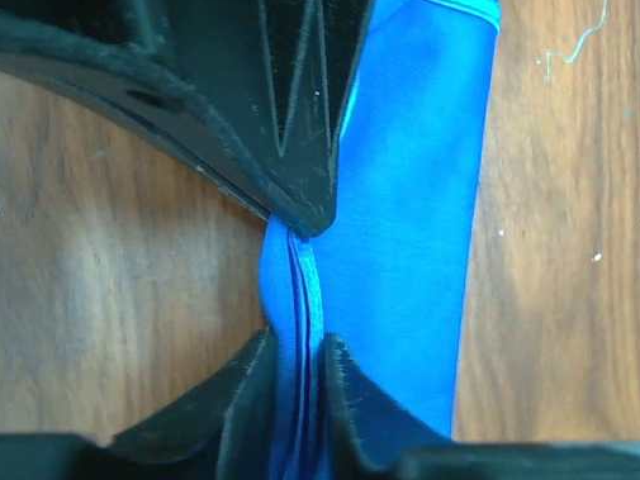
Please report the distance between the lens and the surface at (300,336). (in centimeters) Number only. 14.0
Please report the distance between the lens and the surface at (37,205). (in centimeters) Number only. 16.0
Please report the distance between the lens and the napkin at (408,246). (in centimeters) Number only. 16.8
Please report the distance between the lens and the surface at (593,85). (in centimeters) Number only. 21.2
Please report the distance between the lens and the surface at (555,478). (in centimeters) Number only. 3.1
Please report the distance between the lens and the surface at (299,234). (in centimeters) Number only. 14.5
